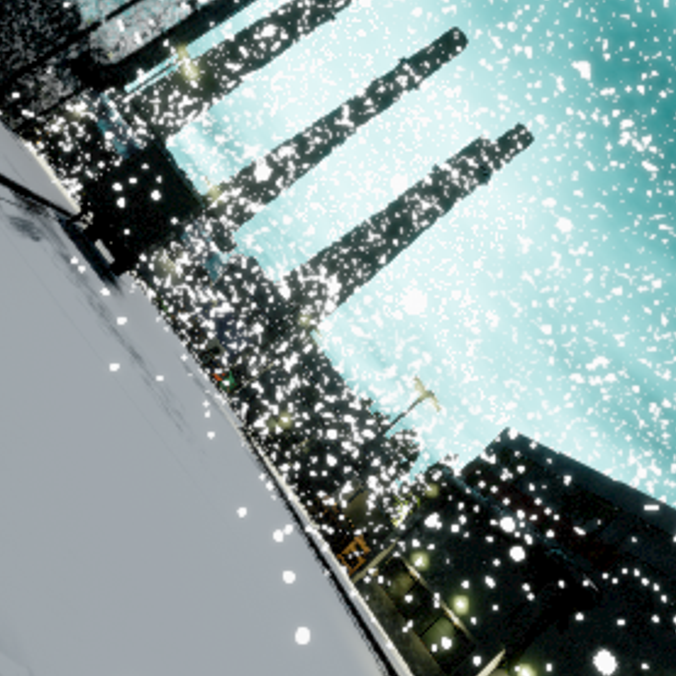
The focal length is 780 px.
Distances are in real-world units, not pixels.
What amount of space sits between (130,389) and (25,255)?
8.76 feet

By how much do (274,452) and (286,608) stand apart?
2185 inches

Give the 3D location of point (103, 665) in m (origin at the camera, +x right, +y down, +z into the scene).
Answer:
(-1.15, 1.54, 4.12)

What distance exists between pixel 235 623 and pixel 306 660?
3.13 metres

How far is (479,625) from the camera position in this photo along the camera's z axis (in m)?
32.3

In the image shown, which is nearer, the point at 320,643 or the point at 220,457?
the point at 320,643

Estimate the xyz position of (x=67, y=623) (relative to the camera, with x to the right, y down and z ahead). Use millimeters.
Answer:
(-1315, 1333, 4039)

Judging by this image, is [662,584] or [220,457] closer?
[220,457]

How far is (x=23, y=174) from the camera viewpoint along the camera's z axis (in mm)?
19118

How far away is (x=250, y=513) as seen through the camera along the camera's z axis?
1743 centimetres

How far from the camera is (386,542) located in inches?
1614

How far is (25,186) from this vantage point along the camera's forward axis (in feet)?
54.9

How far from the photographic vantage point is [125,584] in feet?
17.8

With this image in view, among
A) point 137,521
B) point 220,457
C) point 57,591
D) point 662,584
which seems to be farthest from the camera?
point 662,584

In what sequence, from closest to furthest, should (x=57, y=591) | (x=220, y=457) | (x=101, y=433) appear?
1. (x=57, y=591)
2. (x=101, y=433)
3. (x=220, y=457)

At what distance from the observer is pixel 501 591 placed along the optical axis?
1301 inches

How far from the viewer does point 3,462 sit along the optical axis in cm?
466

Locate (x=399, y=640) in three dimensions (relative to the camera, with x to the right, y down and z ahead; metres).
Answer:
(2.40, 11.91, 34.67)

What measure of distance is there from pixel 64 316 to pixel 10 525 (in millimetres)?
7523

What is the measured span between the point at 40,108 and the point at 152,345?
13.7 m

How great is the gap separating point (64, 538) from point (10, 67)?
2383cm

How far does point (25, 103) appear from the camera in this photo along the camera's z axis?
2986 centimetres
